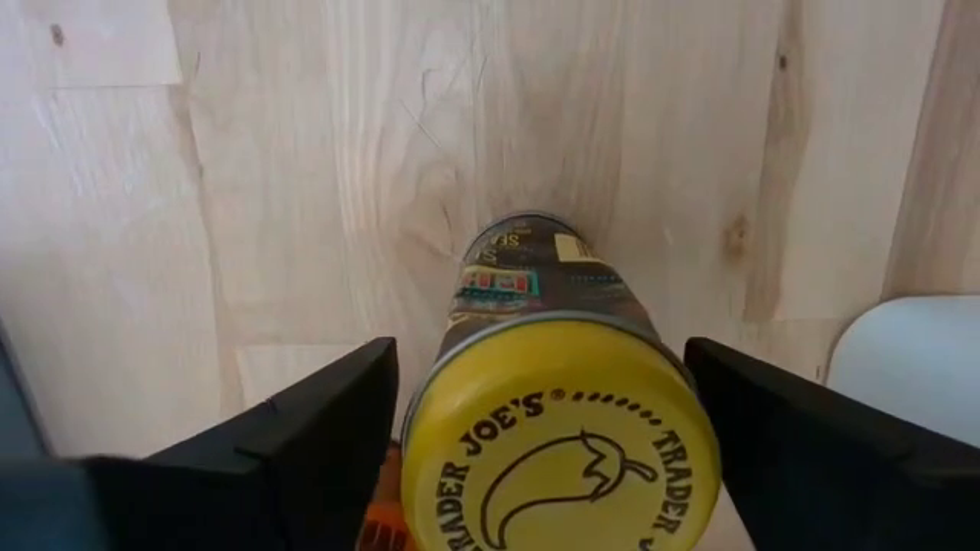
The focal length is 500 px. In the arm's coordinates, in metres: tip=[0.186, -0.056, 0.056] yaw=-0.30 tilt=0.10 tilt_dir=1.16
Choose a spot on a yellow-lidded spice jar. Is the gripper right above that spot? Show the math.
Yellow-lidded spice jar: at (559, 430)
Where the gripper would land: (540, 366)
Gap right in the image: about -0.001 m
Gap up in the image: about 0.008 m (as if seen from straight overhead; perspective puts the point's pixel below the landing spot)
Image right, in the arm's axes = (cos(yaw), sin(yaw)) = (cos(-0.30), sin(-0.30)) = (0.955, -0.296)
Image up, in the arm's axes = (-sin(yaw), cos(yaw)) = (0.296, 0.955)
Move = gap right * image right + gap up * image up = -0.001 * (0.955, -0.296) + 0.008 * (0.296, 0.955) = (0.001, 0.008) m
Goal = tip + move = (0.186, -0.056) + (0.001, 0.008) = (0.187, -0.048) m
Distance to move = sqrt(0.001^2 + 0.008^2) = 0.008 m
Lined up (within 0.02 m)? 0.008 < 0.02, so yes
